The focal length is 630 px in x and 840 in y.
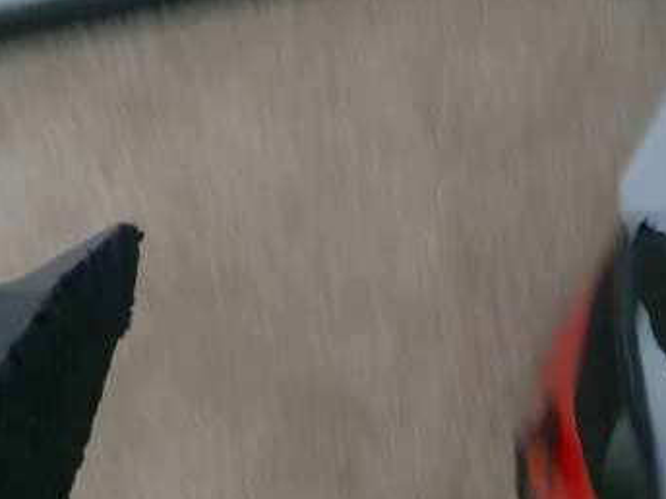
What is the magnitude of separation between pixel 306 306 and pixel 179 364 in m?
0.109

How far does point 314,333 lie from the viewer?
51.4cm

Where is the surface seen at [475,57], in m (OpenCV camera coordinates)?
(0.132, -0.132, 0.578)

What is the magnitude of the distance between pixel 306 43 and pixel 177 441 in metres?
0.289

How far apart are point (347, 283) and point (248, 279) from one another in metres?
0.082

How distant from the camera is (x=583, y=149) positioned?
55.3 cm

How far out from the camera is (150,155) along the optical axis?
56.2 cm

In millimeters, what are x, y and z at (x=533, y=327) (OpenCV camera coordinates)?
(164, 48, 513)

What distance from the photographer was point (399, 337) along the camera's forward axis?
0.514 meters

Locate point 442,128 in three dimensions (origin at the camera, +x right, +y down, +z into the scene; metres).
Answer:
(0.099, -0.080, 0.562)

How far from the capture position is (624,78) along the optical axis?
568 millimetres

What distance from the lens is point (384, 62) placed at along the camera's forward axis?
579mm

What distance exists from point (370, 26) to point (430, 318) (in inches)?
8.48

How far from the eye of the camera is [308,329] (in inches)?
20.27

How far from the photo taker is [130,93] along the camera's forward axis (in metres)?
0.580

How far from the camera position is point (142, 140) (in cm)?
56.6

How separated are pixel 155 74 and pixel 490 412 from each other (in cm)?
37.1

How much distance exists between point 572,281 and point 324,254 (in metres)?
0.206
